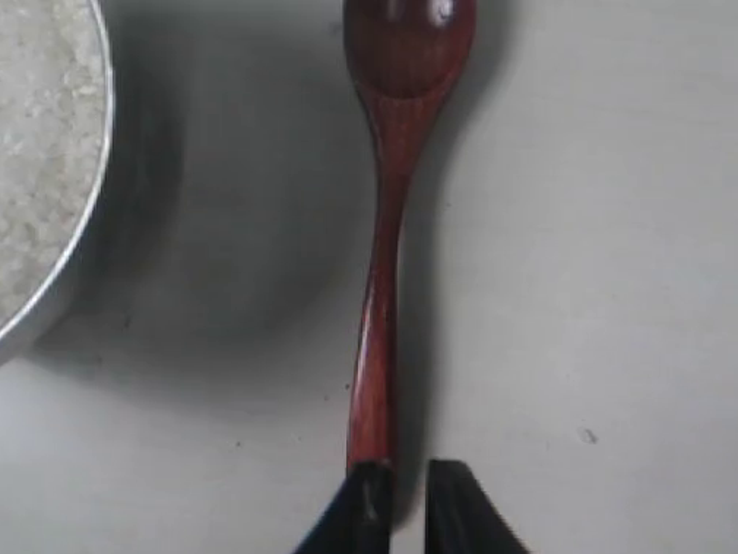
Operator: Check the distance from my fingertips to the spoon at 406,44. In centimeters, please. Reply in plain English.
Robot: Estimated at 14.7 centimetres.
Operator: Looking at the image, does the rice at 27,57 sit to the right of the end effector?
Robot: no
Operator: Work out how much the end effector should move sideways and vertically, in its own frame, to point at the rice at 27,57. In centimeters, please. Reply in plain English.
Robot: It's 9.7 centimetres left and 7.0 centimetres up in the gripper's frame.
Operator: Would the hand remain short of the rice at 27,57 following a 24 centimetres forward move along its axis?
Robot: no
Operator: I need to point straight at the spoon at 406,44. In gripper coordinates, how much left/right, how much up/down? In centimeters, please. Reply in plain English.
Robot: Go 0.1 centimetres left and 7.4 centimetres up.
